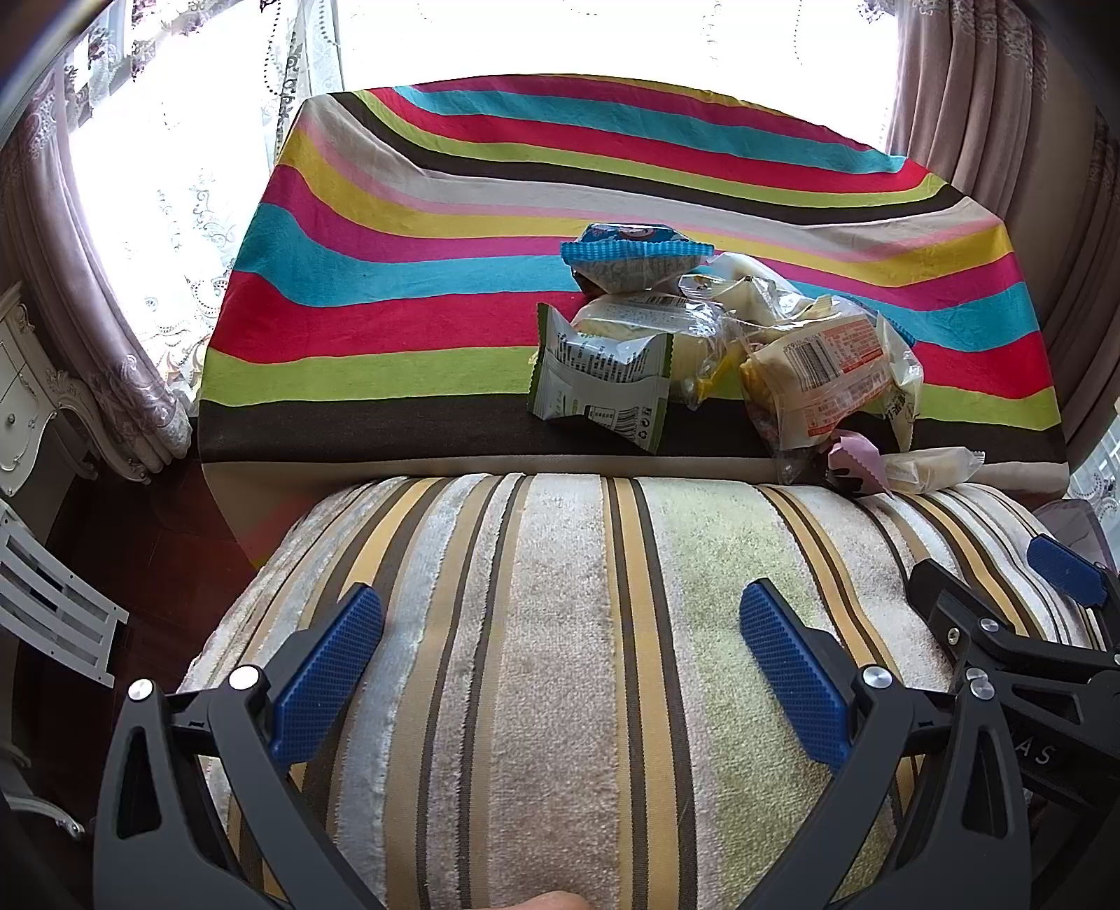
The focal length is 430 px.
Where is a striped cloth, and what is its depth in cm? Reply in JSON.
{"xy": [565, 715], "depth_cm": 8.5}
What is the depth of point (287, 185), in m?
0.25
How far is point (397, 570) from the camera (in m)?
0.12
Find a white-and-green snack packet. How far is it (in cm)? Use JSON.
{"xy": [616, 383], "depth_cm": 18.4}
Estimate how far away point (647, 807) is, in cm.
6.6
